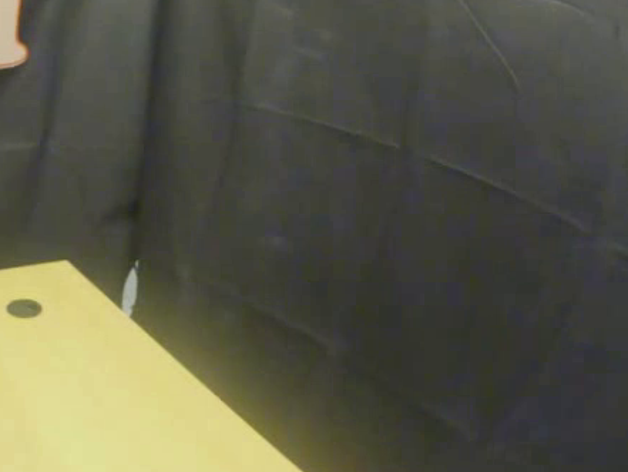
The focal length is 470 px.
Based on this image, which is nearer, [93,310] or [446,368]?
[93,310]

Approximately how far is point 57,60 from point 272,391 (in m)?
0.969

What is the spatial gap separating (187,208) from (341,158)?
0.389 metres

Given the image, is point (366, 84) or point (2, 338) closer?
point (2, 338)

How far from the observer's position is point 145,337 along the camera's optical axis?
1.901 ft

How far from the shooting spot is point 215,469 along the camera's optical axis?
39.3 cm

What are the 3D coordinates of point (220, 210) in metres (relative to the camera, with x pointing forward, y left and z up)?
(1.000, 0.205, 0.063)

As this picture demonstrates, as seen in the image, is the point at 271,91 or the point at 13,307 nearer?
the point at 13,307

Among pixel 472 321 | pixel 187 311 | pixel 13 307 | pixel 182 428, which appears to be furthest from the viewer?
pixel 187 311

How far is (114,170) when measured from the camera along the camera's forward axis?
1.028 m

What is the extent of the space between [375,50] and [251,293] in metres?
0.633

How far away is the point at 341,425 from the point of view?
2.848ft

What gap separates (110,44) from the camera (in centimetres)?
97.3

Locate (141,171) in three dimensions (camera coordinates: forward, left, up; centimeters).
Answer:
(108.8, 41.9, 18.9)

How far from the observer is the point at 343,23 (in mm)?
893

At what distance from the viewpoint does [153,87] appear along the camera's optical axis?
3.514ft

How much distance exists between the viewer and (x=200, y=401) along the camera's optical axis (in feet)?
1.594

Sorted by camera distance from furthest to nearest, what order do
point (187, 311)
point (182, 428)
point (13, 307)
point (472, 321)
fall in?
point (187, 311), point (472, 321), point (13, 307), point (182, 428)

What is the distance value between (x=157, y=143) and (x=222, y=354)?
0.594m

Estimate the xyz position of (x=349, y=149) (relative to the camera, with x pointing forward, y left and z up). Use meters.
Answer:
(0.889, -0.080, 0.186)

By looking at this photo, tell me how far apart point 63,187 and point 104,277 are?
0.285 meters

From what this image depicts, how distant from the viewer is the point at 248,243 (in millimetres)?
975

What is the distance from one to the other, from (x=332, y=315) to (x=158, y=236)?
48.1cm
